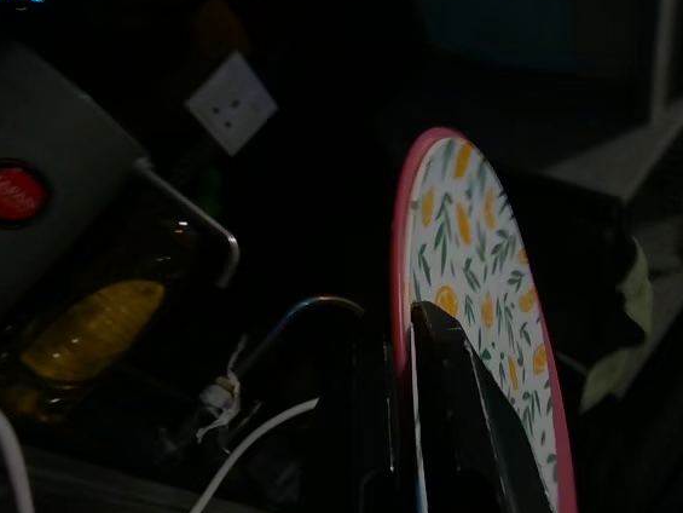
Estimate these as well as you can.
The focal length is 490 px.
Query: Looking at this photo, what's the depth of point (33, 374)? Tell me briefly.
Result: Depth: 17.1 inches.
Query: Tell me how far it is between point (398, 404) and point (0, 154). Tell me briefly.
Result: 12.9 inches or so.
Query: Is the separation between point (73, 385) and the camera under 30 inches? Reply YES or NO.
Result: YES.
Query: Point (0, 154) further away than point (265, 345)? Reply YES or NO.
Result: NO.
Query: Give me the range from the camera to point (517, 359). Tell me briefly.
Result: Estimated at 8.4 inches.
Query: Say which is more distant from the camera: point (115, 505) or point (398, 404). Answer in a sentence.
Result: That's point (115, 505).
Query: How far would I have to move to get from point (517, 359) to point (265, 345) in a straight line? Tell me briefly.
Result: Best guess: 17.4 inches.
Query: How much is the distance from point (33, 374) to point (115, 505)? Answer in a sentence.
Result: I'd say 6.2 inches.
